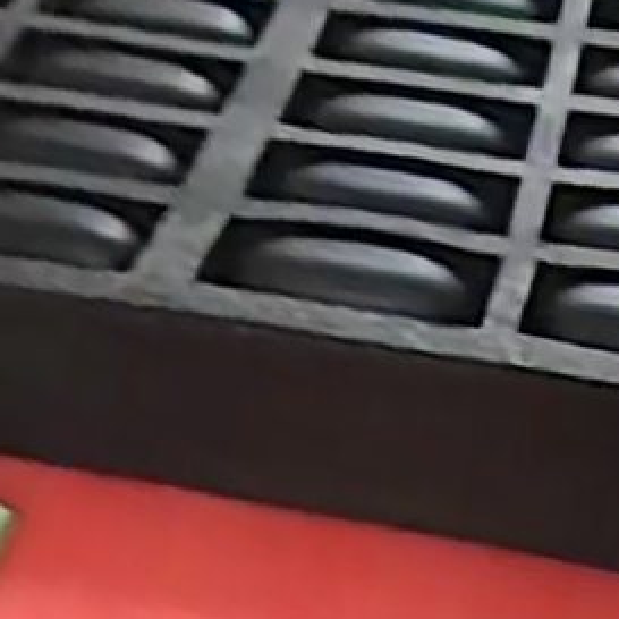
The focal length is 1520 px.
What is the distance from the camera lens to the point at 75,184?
529 mm

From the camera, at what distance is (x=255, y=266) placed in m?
0.494

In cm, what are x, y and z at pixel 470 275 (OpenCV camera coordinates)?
(5.2, -1.1, 49.9)

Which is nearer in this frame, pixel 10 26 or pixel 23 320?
pixel 23 320

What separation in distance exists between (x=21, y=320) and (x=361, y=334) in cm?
11.0

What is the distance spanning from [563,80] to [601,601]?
8.55 inches

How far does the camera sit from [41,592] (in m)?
0.474

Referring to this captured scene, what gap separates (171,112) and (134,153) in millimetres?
31

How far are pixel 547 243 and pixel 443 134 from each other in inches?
3.36

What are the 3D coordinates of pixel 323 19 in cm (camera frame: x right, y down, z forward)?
(0.5, -11.9, 63.3)

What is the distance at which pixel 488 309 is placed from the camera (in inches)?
18.79

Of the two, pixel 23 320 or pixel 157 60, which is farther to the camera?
pixel 157 60

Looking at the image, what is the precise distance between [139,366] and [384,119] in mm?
149

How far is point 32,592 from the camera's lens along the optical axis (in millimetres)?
473

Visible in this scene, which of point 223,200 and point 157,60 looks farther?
point 157,60

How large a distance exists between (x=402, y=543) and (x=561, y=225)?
11.9cm

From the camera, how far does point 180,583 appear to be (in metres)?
0.478

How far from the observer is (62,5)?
63.1 centimetres

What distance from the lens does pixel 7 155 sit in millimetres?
542

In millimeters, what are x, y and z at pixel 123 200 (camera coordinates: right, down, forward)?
(-64, -37, 522)

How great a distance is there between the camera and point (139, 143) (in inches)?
21.81
